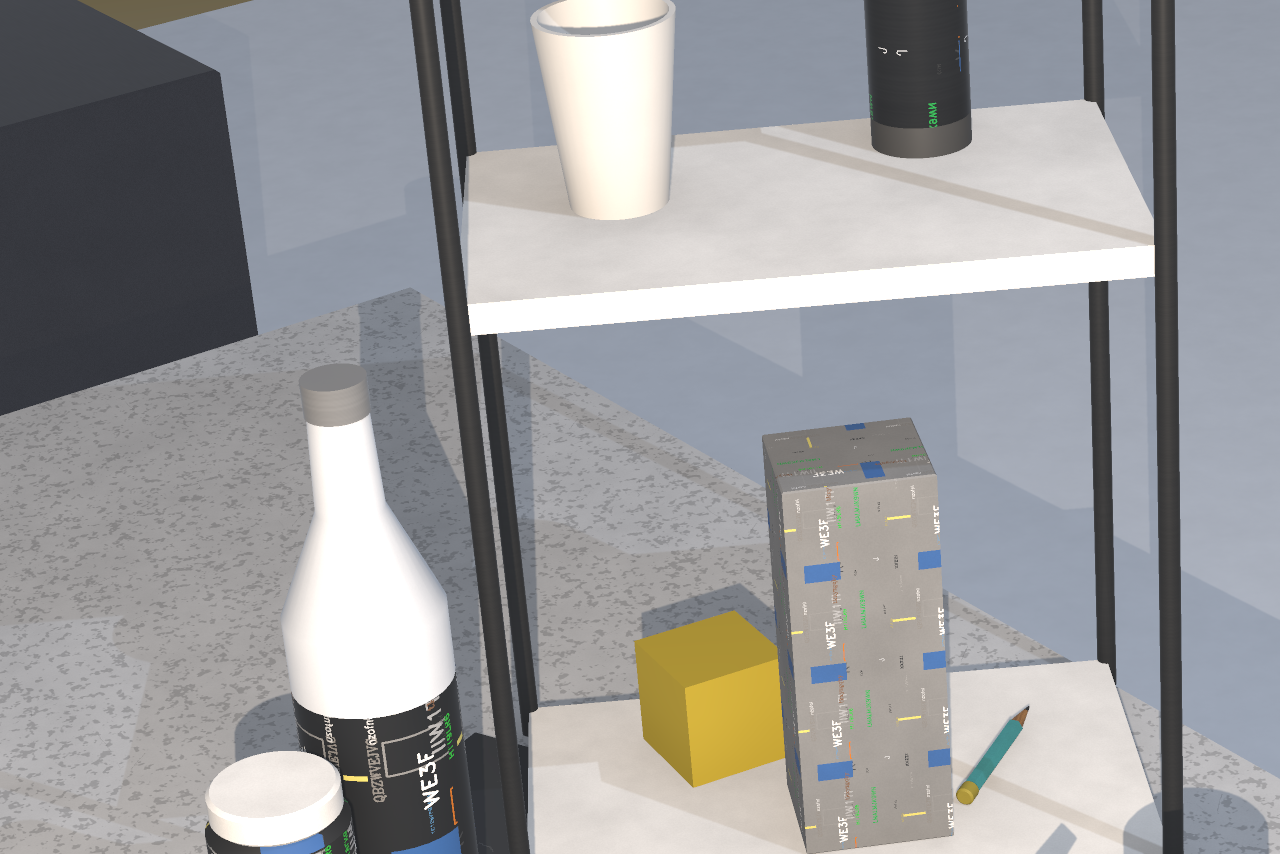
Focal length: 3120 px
- How far away from the viewer does the surface at column 749, row 788 sit in m? Number only.
= 1.58
- What distance separates the box located at column 860, row 633 from the camera in m? Number only.
= 1.47
- Tell me how far into the scene the surface at column 899, row 432 sits, measured from the camera. [m] Number only.
= 1.48
- Check which of the surface at column 117, row 568 and the pencil located at column 991, row 759 is farther from the camera.
= surface at column 117, row 568
- What's the distance from my viewpoint to the cup located at column 610, row 101 in m? Number only.
= 1.40
